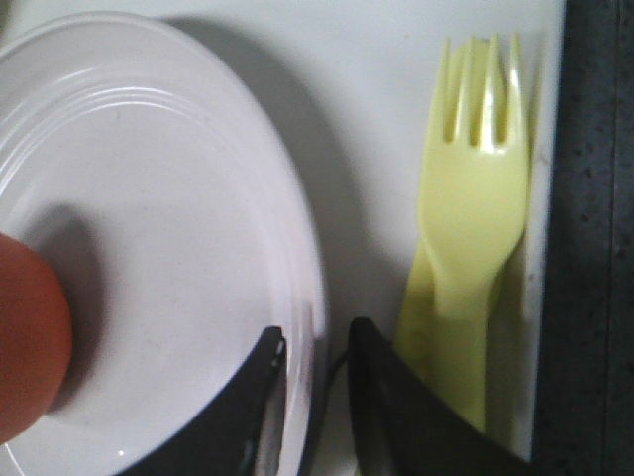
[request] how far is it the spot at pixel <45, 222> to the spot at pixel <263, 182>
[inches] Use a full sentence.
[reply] Measured point to point, the spot at pixel <45, 222> and the spot at pixel <263, 182> are 3.9 inches apart.
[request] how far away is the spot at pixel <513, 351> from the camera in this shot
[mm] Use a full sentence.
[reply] The camera sees the spot at pixel <513, 351> at a depth of 112 millimetres.
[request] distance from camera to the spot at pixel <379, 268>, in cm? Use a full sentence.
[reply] The camera is separated from the spot at pixel <379, 268> by 13.5 centimetres.
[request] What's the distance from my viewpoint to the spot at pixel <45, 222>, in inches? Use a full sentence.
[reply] Along the camera's viewing axis, the spot at pixel <45, 222> is 7.6 inches out.
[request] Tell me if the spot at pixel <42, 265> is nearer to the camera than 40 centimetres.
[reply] Yes.
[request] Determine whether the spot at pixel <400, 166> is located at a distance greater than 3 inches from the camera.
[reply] Yes.
